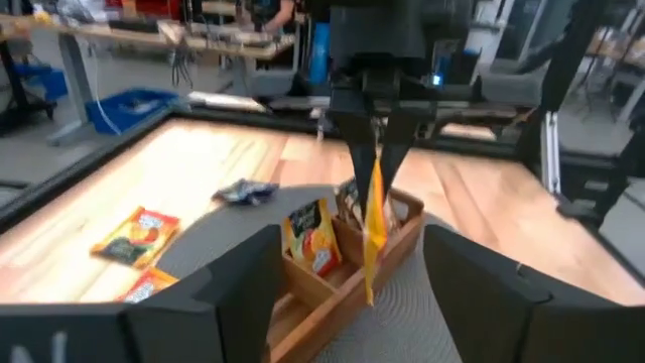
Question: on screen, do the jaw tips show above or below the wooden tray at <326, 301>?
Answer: above

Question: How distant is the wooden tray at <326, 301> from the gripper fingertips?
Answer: 16.4 cm

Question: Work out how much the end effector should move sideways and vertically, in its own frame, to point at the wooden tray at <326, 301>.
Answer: left: 1.0 cm, down: 11.9 cm

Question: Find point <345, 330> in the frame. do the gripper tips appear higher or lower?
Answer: higher

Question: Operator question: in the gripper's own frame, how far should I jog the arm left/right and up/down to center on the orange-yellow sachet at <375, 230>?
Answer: right: 2.3 cm, down: 4.7 cm

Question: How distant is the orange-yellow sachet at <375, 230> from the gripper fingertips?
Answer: 11.0 cm

